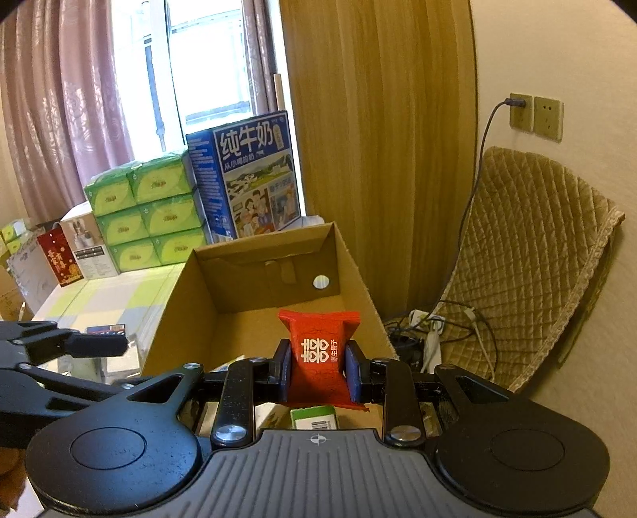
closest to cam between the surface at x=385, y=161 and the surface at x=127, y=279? the surface at x=127, y=279
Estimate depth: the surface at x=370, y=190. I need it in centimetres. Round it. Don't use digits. seventy-four centimetres
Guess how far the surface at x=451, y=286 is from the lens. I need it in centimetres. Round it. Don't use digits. seventy-nine centimetres
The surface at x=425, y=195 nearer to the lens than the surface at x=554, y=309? no
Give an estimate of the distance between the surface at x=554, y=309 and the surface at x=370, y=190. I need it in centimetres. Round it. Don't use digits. fifty-two centimetres
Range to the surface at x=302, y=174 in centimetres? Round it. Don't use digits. sixty-nine centimetres
